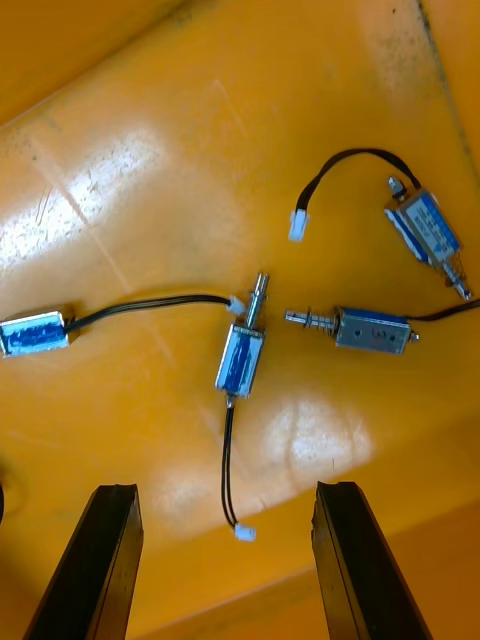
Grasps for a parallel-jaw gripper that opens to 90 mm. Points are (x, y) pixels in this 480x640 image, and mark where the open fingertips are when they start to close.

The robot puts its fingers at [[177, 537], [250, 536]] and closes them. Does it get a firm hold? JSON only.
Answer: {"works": false, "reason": "misses"}

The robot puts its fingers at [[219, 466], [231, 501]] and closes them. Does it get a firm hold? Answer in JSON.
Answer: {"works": false, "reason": "too_narrow"}

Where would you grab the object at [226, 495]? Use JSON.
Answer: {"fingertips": [[200, 471], [251, 472]]}

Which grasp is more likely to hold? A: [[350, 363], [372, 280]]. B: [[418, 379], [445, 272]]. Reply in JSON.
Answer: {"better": "A", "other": "misses"}

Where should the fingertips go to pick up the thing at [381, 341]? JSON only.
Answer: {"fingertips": [[337, 360], [352, 281]]}

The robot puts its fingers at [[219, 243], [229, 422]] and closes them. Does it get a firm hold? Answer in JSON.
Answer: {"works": true}

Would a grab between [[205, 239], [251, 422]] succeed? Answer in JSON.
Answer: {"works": true}

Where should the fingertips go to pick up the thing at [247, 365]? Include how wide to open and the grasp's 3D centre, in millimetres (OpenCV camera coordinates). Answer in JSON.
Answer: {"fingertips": [[196, 336], [285, 338]], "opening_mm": 40, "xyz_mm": [5, 12, 177]}

